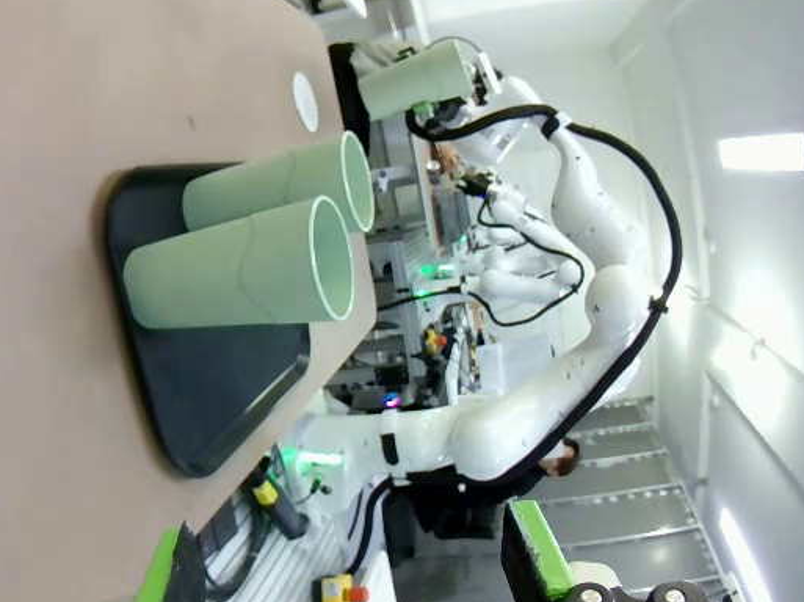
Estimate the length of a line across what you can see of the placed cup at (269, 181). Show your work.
Real size: about 16.5 cm
Edge pixels: (190, 181), (370, 181)
Size in the image = 370 - 190 = 180 px
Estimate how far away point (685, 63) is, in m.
3.193
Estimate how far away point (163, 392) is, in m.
0.447
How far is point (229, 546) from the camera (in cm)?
76.5
